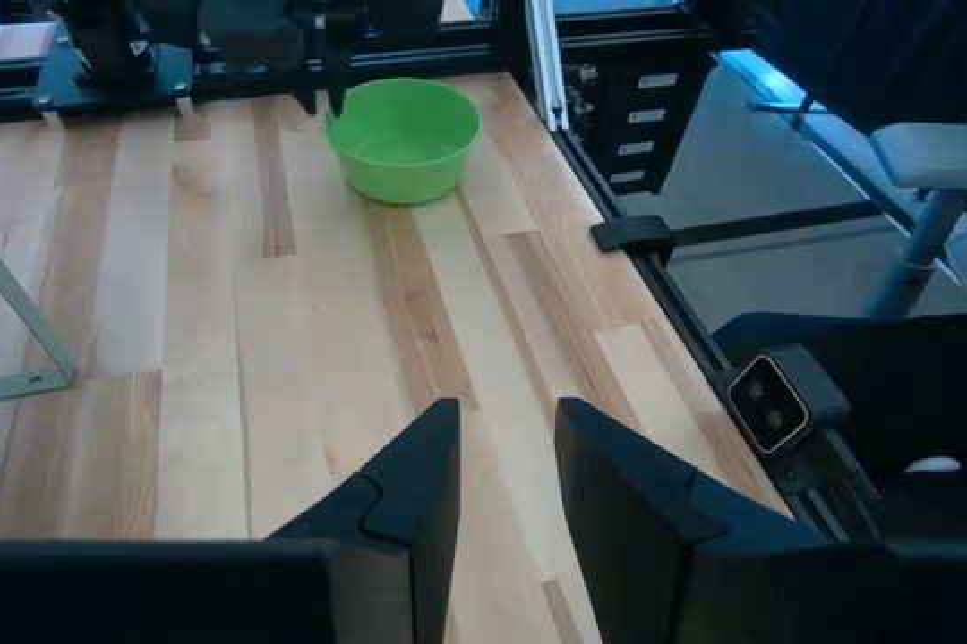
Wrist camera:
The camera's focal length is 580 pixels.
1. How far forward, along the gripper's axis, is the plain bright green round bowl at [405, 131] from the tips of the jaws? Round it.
0.42 m
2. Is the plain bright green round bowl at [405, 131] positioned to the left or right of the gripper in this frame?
left
